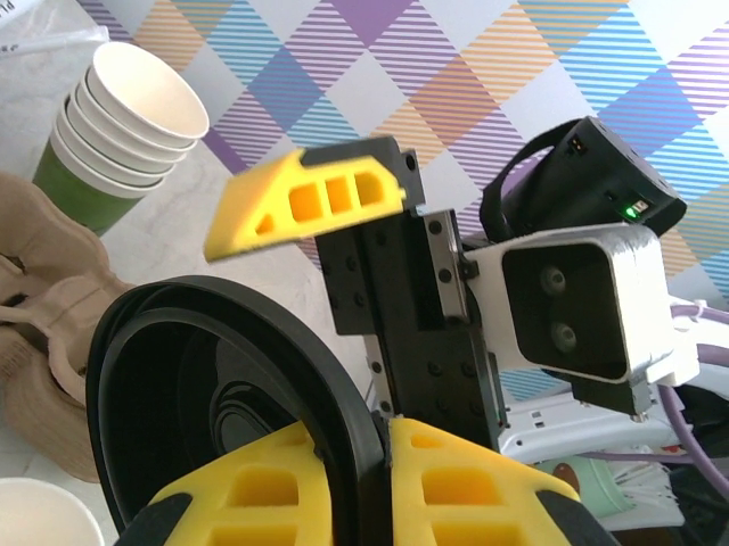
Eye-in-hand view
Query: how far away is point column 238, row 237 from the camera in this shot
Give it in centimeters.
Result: about 12 centimeters
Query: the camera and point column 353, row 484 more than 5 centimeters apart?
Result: yep
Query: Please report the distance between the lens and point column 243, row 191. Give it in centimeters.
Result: about 13 centimeters
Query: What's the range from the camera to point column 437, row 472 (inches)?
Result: about 3 inches
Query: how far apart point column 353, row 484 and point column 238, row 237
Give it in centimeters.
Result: about 8 centimeters
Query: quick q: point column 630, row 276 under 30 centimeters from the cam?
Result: yep
